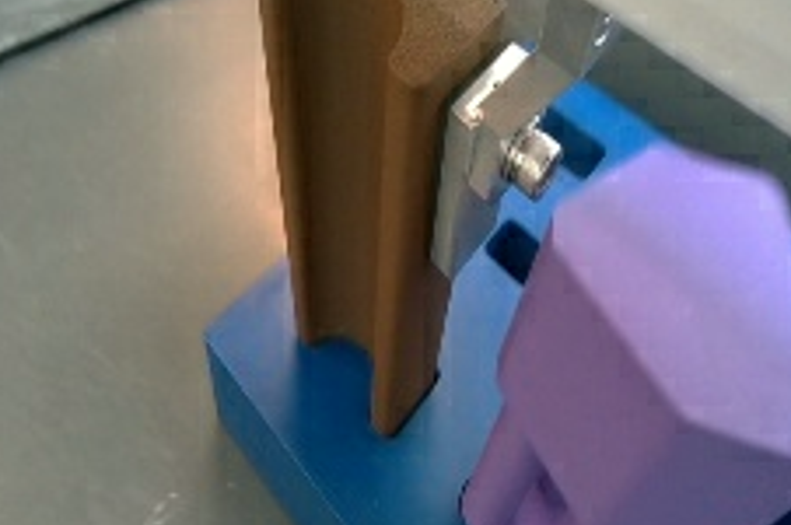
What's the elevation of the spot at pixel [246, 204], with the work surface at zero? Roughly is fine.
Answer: It's 0 centimeters up.
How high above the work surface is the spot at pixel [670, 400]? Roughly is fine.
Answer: It's 15 centimeters up.
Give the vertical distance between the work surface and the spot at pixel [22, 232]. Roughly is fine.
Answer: Its height is 0 centimeters.
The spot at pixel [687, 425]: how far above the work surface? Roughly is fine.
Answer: It's 15 centimeters up.
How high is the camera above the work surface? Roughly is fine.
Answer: It's 23 centimeters up.
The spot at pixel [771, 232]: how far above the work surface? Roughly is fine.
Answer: Its height is 15 centimeters.
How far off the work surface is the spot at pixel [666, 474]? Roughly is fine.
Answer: Its height is 14 centimeters.
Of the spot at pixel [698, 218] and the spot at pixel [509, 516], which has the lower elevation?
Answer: The spot at pixel [509, 516] is lower.
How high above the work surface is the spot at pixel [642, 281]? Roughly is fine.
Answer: It's 15 centimeters up.
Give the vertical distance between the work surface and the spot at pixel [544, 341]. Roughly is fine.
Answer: Its height is 13 centimeters.
